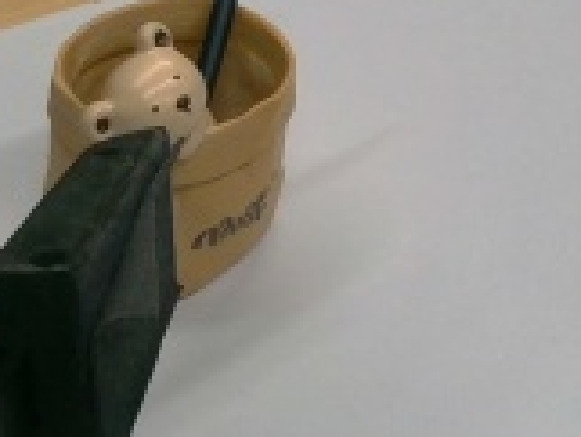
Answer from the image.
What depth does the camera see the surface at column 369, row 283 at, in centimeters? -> 29.7
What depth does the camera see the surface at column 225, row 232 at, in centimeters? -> 26.3
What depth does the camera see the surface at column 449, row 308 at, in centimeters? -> 29.4
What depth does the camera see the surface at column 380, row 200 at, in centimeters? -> 32.5
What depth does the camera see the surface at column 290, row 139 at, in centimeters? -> 34.2
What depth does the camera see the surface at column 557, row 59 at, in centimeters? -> 40.6
